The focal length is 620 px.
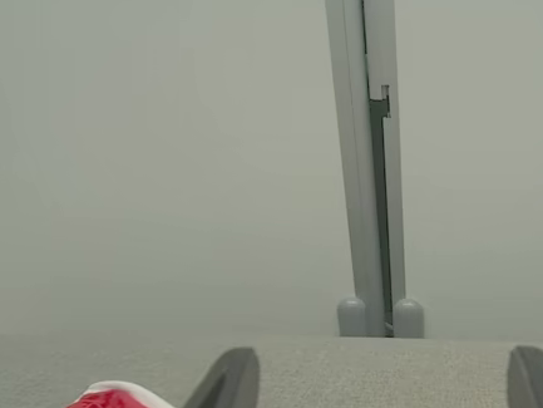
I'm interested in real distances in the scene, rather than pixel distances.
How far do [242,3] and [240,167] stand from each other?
18.1 centimetres

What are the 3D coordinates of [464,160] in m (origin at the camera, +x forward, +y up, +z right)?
(0.691, 0.051, 0.217)

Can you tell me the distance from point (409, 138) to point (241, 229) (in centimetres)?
24.4

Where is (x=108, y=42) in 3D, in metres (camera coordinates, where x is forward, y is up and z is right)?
(0.778, 0.179, -0.180)

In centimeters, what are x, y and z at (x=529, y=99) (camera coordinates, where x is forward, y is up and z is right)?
(64.7, 11.2, 27.3)

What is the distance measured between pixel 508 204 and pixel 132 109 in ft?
1.500

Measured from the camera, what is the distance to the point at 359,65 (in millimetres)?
701

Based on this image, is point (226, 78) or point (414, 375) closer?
point (414, 375)

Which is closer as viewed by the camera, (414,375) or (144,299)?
(414,375)

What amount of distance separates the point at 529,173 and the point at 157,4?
45.0cm

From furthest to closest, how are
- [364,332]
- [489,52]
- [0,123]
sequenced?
[0,123], [364,332], [489,52]

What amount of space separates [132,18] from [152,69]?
0.056 m

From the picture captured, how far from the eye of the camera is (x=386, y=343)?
1.504 feet

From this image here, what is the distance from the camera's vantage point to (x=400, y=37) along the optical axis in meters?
0.672

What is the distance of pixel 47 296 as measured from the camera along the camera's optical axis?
94.0cm

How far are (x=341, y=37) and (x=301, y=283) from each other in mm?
304

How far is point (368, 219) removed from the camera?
756 millimetres

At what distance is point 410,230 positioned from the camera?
73.8 cm

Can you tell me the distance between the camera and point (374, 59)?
0.692 meters

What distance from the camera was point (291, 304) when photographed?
32.49 inches

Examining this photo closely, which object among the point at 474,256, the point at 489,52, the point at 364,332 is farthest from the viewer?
the point at 364,332

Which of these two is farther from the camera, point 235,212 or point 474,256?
point 235,212

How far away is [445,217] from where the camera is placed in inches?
28.34
